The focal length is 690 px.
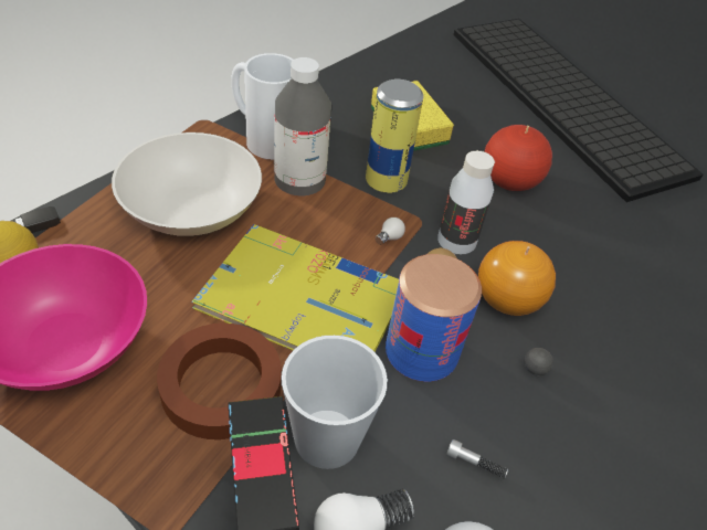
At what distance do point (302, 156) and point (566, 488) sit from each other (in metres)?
0.445

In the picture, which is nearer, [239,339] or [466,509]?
[466,509]

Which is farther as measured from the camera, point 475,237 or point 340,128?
point 340,128

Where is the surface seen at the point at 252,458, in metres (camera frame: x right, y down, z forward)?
(-0.065, 0.125, 0.441)

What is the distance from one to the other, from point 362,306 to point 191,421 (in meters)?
0.212

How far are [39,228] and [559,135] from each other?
68.1cm

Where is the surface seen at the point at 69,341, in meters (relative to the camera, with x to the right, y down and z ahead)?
(-0.273, 0.074, 0.657)

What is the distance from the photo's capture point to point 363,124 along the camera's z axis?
945mm

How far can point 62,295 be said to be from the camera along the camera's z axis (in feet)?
2.243

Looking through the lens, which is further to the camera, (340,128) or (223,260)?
(340,128)

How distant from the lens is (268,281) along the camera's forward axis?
72.2 cm

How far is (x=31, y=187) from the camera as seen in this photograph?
5.472 ft

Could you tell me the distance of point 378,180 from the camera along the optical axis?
835mm

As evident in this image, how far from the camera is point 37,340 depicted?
65.4 cm

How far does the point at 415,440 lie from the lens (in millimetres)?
624

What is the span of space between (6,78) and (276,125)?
5.031ft

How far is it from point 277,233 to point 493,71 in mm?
494

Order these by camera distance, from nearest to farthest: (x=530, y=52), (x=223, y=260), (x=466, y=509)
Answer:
(x=466, y=509), (x=223, y=260), (x=530, y=52)

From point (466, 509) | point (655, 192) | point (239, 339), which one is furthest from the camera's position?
point (655, 192)

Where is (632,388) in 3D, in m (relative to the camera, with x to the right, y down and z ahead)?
(0.279, 0.123, 0.685)

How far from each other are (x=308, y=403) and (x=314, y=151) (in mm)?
308

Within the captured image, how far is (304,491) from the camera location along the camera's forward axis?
0.582m

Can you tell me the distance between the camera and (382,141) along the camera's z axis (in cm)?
79.3
